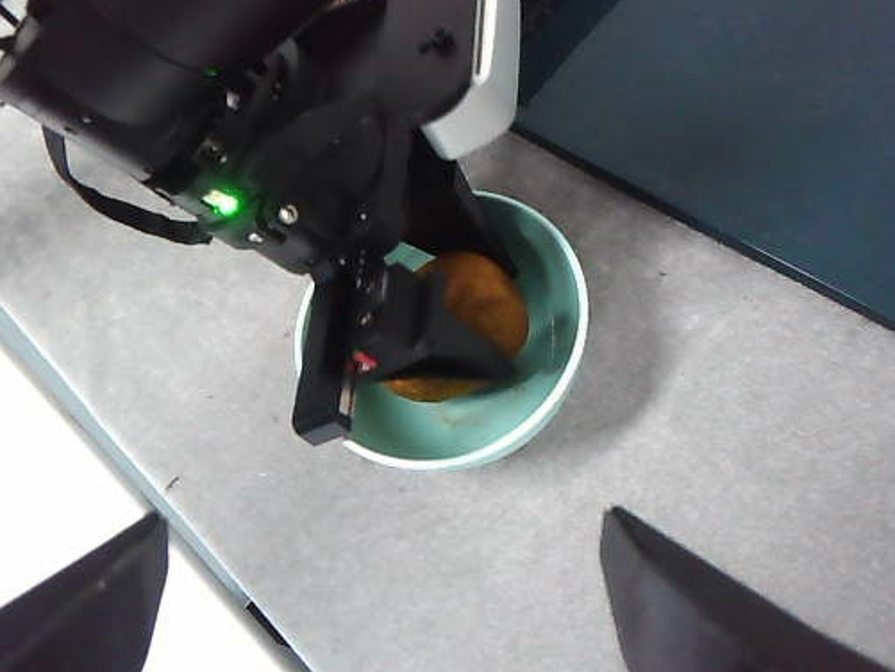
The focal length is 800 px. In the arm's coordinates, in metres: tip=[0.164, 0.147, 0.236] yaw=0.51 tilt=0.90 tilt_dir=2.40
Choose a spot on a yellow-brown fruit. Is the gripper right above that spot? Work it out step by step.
Yellow-brown fruit: pixel (481, 315)
Going straight down, the gripper lands at: (591, 667)
Offset right in the image ~ -0.019 m
Offset up in the image ~ 0.118 m
Image right, in the arm's axes = (cos(yaw), sin(yaw)) = (cos(0.51), sin(0.51)) = (0.873, 0.488)
Image up, in the arm's axes = (-sin(yaw), cos(yaw)) = (-0.488, 0.873)
Move = offset right * image right + offset up * image up = -0.019 * (0.873, 0.488) + 0.118 * (-0.488, 0.873) = (-0.074, 0.094) m
Goal = tip + move = (0.164, 0.147) + (-0.074, 0.094) = (0.090, 0.241) m
Distance to move = sqrt((-0.074)**2 + 0.094**2) = 0.120 m
Lined up (within 0.02 m)? 0.120 >= 0.02, so no
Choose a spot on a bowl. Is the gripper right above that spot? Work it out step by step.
Bowl: pixel (565, 299)
Going straight down, the gripper lands at: (591, 667)
Offset right in the image ~ 0.011 m, ignoring height (the point only appears left of the landing spot because of the viewpoint)
Offset up in the image ~ 0.129 m
Image right, in the arm's axes = (cos(yaw), sin(yaw)) = (cos(0.51), sin(0.51)) = (0.873, 0.488)
Image up, in the arm's axes = (-sin(yaw), cos(yaw)) = (-0.488, 0.873)
Move = offset right * image right + offset up * image up = 0.011 * (0.873, 0.488) + 0.129 * (-0.488, 0.873) = (-0.053, 0.118) m
Goal = tip + move = (0.164, 0.147) + (-0.053, 0.118) = (0.111, 0.265) m
Distance to move = sqrt((-0.053)**2 + 0.118**2) = 0.129 m
Lined up (within 0.02 m)? 0.129 >= 0.02, so no
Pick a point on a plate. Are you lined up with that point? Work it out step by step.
Plate: pixel (763, 77)
Going straight down, the gripper lands at: (591, 667)
Offset right in the image ~ 0.105 m
Offset up in the image ~ 0.246 m
Image right, in the arm's axes = (cos(yaw), sin(yaw)) = (cos(0.51), sin(0.51)) = (0.873, 0.488)
Image up, in the arm's axes = (-sin(yaw), cos(yaw)) = (-0.488, 0.873)
Move = offset right * image right + offset up * image up = 0.105 * (0.873, 0.488) + 0.246 * (-0.488, 0.873) = (-0.028, 0.266) m
Goal = tip + move = (0.164, 0.147) + (-0.028, 0.266) = (0.136, 0.413) m
Distance to move = sqrt((-0.028)**2 + 0.266**2) = 0.267 m
Lined up (within 0.02 m)? 0.267 >= 0.02, so no
